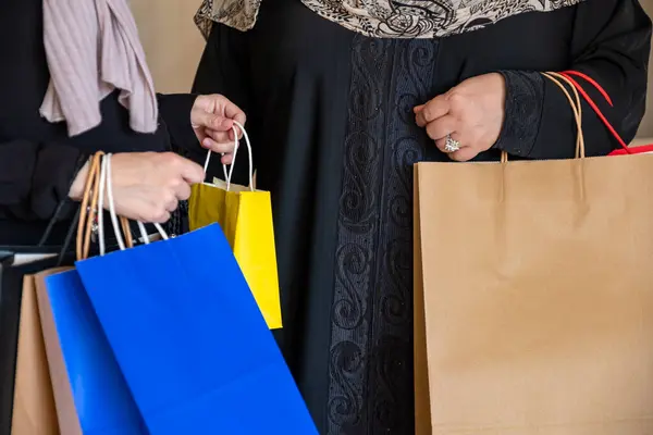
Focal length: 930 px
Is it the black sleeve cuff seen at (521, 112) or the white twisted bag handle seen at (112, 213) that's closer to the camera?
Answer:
The white twisted bag handle
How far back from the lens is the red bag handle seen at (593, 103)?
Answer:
About 109.7 cm
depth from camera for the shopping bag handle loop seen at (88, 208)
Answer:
About 90.0 cm
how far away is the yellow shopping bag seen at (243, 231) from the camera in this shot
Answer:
About 103.7 cm
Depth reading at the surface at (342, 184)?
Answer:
About 113.4 cm
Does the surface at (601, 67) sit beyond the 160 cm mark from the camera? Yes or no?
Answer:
No
